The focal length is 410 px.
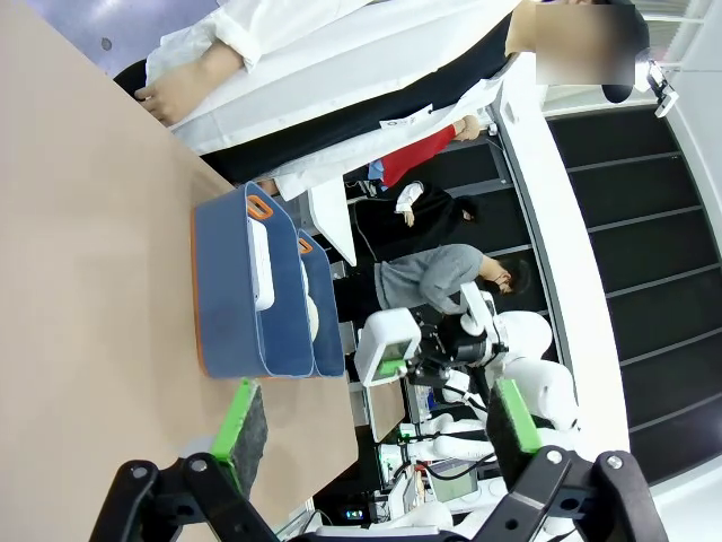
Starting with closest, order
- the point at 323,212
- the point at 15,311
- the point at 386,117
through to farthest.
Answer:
the point at 15,311, the point at 386,117, the point at 323,212

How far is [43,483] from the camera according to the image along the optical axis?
22.0 cm

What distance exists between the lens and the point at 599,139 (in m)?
3.824

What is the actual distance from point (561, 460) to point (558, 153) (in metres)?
4.532

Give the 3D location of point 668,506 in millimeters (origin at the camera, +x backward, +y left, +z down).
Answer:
(-2864, -3187, 2372)

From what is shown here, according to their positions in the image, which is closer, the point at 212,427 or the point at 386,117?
the point at 212,427

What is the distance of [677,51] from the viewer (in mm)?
3013

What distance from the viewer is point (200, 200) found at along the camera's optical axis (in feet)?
1.935

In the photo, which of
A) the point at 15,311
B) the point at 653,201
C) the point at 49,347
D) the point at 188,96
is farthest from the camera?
the point at 653,201

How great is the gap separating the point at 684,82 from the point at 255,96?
5.000 metres

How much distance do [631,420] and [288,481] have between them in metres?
3.905

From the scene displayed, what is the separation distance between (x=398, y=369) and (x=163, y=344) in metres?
0.346

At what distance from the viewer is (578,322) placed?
3460mm

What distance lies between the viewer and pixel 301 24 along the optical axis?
1.652 ft

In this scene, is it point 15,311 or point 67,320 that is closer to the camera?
point 15,311

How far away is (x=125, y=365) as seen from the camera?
365 mm

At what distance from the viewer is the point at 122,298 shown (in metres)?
0.384

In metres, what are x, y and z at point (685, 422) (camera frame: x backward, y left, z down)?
(-3.046, -3.326, 1.491)

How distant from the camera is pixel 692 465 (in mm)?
2916

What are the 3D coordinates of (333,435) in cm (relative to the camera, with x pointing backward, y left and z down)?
(-93.8, 6.6, 38.1)

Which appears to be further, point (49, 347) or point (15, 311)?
point (49, 347)

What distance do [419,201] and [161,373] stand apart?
8.681 feet

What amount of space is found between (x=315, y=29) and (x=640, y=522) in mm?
633
